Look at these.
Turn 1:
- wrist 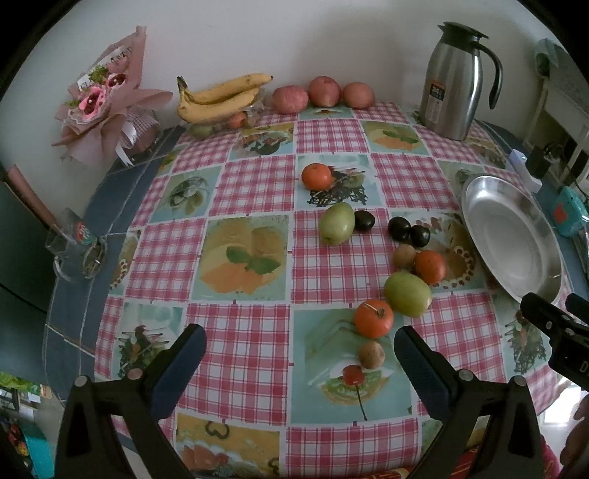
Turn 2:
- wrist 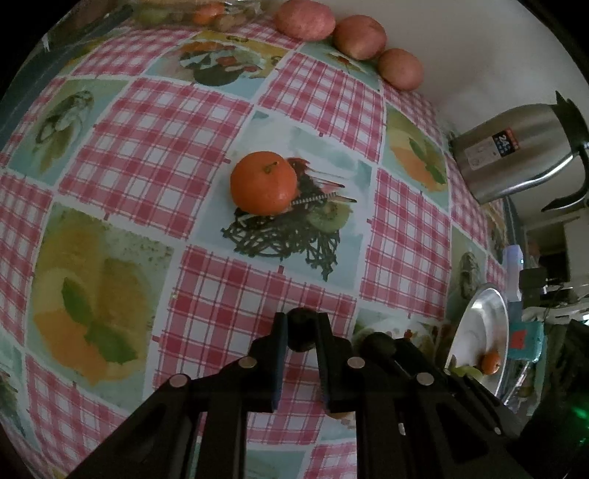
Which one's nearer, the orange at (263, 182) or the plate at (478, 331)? the orange
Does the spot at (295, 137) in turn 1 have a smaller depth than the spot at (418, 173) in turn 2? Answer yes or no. no
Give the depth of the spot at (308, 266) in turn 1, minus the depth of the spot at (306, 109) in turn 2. 0.080 m
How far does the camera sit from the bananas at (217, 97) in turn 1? 0.376 m
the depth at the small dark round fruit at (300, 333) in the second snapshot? 0.125 m
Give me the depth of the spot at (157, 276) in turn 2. 0.115 m
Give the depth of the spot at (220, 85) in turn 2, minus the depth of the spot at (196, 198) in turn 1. -0.181 m
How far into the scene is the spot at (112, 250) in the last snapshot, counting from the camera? 0.105 m
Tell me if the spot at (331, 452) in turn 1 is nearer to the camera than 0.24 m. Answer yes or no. yes
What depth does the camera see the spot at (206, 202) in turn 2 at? 0.132 m
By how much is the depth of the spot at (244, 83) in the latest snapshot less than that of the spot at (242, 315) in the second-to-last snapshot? 0.077 m
